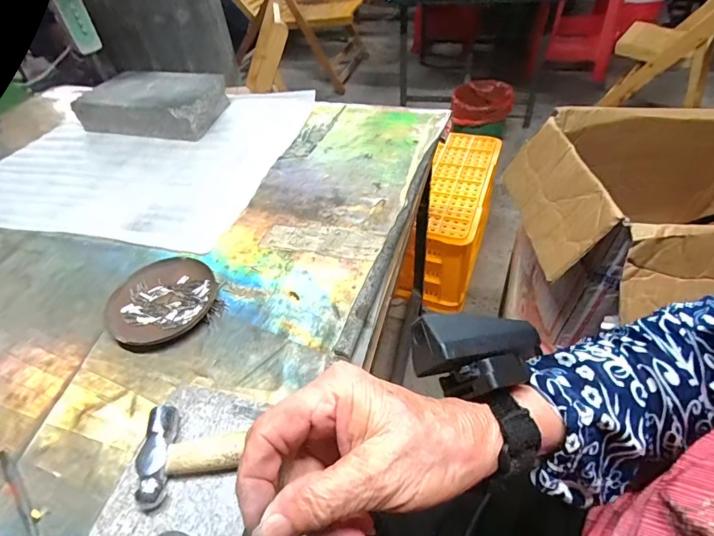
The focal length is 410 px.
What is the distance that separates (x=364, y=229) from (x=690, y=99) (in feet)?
6.680

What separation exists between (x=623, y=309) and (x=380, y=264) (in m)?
0.256

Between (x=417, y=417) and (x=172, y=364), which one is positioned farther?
(x=172, y=364)

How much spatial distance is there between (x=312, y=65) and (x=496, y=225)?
132.4cm

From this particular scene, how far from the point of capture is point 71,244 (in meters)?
0.539

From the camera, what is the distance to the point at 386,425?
180mm

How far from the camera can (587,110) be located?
0.551 metres

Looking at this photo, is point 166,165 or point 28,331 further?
point 166,165

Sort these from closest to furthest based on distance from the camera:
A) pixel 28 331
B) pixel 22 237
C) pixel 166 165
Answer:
pixel 28 331, pixel 22 237, pixel 166 165

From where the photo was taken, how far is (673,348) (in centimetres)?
25.6

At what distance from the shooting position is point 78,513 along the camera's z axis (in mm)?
317

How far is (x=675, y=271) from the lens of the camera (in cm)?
41.3

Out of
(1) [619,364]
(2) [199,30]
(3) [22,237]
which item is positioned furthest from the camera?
(2) [199,30]

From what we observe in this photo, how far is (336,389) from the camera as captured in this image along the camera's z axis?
7.30 inches

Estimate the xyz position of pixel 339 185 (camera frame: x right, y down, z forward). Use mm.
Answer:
(-25, -119, 585)

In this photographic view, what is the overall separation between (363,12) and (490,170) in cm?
196.0

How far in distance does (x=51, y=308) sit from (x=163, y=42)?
1427 millimetres

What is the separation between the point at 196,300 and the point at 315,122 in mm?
429

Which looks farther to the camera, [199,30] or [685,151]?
[199,30]

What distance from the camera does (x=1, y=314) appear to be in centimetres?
45.8

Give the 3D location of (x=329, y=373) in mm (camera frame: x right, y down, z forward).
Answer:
(-13, 49, 192)

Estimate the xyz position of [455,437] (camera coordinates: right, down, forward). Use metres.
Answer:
(0.045, 0.077, 0.185)

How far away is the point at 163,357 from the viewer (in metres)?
0.406
